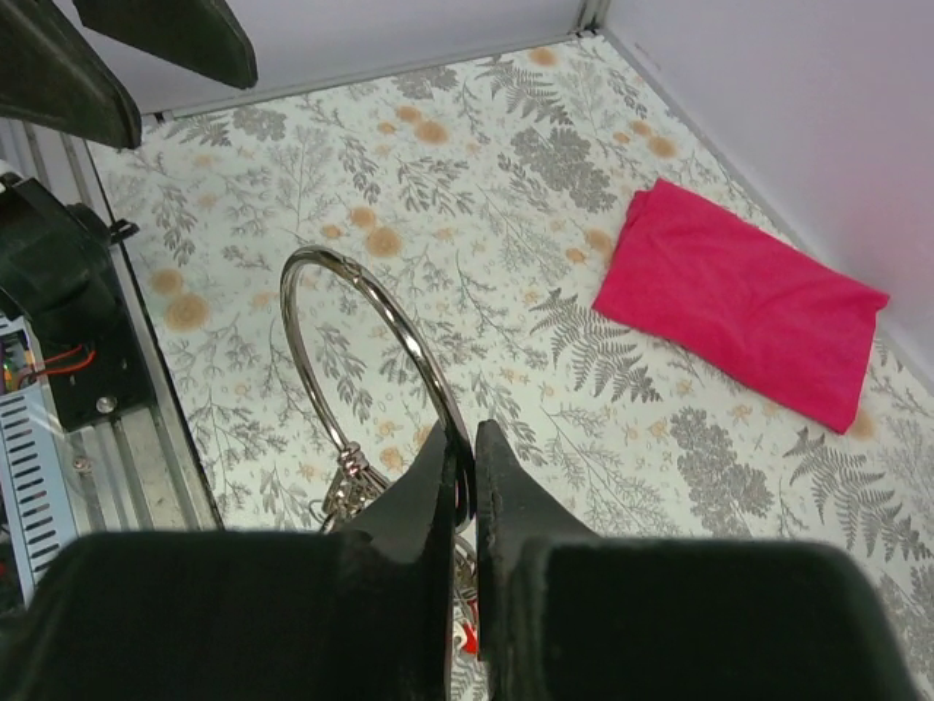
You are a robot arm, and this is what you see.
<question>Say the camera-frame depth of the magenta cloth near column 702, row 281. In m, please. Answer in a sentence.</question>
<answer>The estimated depth of the magenta cloth near column 702, row 281 from the camera is 0.614 m.</answer>
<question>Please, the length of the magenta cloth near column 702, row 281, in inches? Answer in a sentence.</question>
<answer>In the real world, the longest dimension of the magenta cloth near column 702, row 281 is about 11.4 in.</answer>
